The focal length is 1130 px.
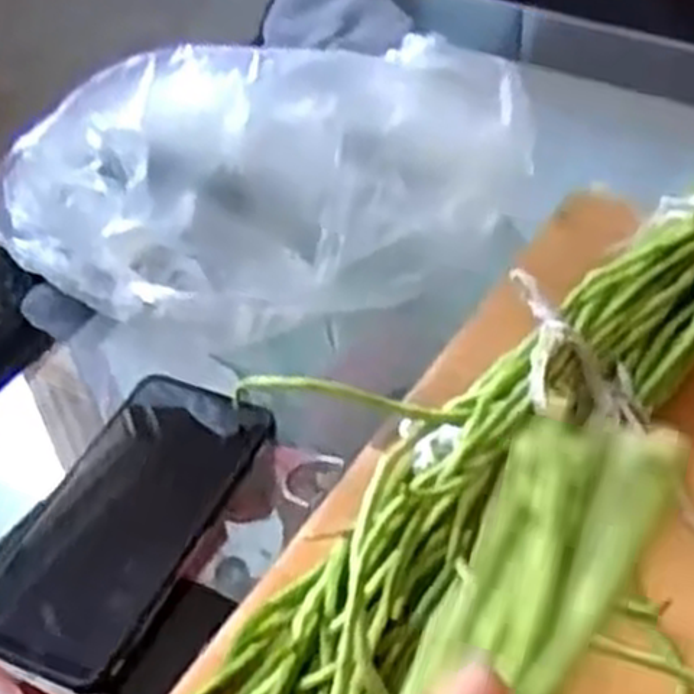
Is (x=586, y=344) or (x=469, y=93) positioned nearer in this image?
(x=586, y=344)

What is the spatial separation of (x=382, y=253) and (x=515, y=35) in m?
0.32

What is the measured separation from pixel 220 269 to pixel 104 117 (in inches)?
3.93

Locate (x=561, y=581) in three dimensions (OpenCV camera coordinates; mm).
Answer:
(45, 50, 234)

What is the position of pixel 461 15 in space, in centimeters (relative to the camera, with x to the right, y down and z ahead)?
(8.5, -24.3, 84.4)

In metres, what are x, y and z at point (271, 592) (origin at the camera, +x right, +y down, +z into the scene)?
(-0.033, 0.105, 0.478)

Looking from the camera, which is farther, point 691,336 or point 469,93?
point 469,93

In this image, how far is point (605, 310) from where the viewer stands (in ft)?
1.75

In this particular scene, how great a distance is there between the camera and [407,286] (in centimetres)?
65.4

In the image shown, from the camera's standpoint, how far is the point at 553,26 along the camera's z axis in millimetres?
861

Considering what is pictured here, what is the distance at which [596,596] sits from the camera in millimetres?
228

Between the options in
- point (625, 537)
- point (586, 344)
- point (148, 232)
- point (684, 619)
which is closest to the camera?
point (625, 537)

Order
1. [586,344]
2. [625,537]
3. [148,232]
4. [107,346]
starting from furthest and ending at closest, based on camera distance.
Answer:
1. [107,346]
2. [148,232]
3. [586,344]
4. [625,537]

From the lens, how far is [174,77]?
568 millimetres

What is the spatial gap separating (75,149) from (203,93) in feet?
0.26

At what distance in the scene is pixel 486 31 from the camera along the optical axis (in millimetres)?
849

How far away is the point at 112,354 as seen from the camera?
26.17 inches

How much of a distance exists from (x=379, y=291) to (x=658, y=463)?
418 mm

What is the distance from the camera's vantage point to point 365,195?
60.6 centimetres

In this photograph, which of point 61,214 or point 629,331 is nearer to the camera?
point 629,331

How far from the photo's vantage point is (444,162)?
2.002ft

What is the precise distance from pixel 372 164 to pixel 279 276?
8.2 centimetres

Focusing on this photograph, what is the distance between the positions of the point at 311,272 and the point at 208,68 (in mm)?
121
